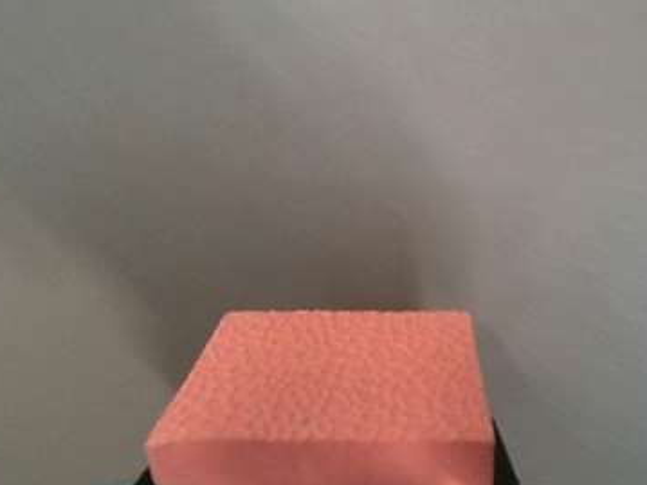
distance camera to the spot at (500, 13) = 17.6 centimeters
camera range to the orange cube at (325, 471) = 11.5 centimeters
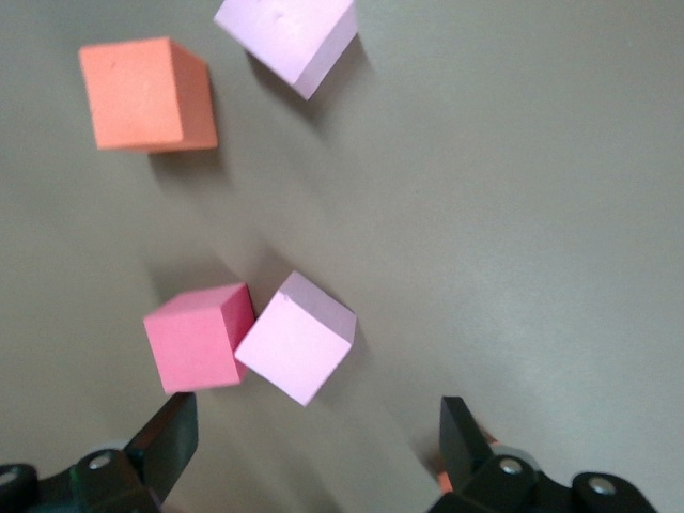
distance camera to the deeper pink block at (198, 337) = 29.2 centimeters
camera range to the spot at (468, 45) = 29.2 centimeters
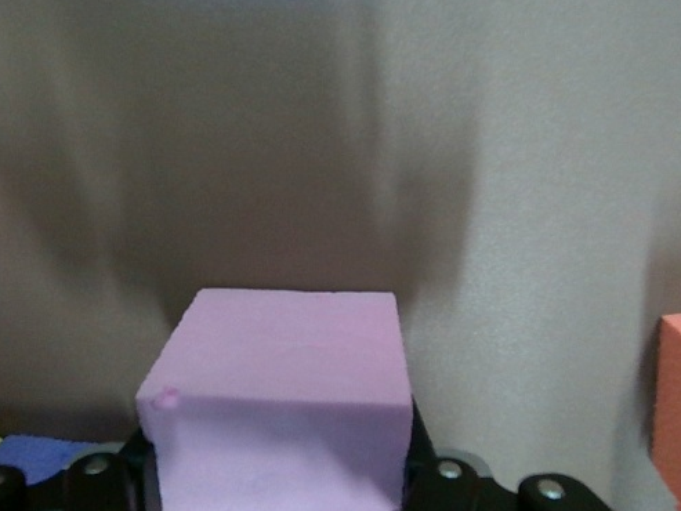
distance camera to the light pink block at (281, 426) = 11.7 centimeters
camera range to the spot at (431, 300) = 17.3 centimeters
